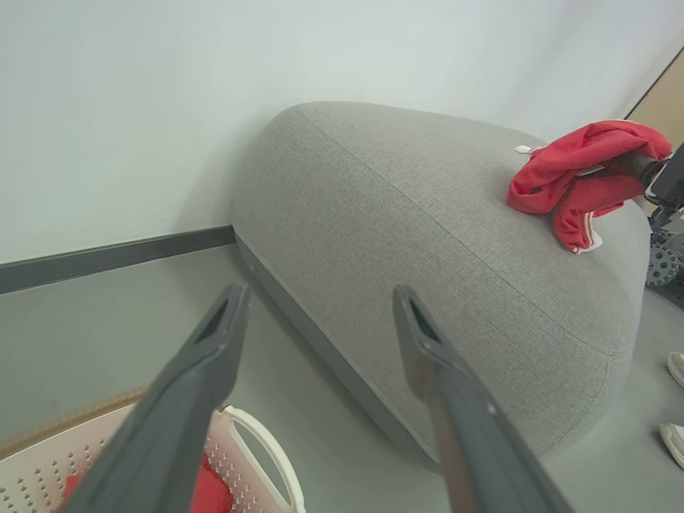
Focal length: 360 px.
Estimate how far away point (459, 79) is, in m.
0.795
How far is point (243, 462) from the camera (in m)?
0.351
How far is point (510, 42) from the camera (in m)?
0.802
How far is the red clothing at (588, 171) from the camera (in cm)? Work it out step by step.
True span ~ 10.1 cm
Edges: (551, 143), (624, 199)
Span in the image = sqrt((624 - 551)**2 + (199 - 143)**2) = 92 px
Distance = focal length * true span / span in the image = 360 * 10.1 / 92 = 39.5 cm
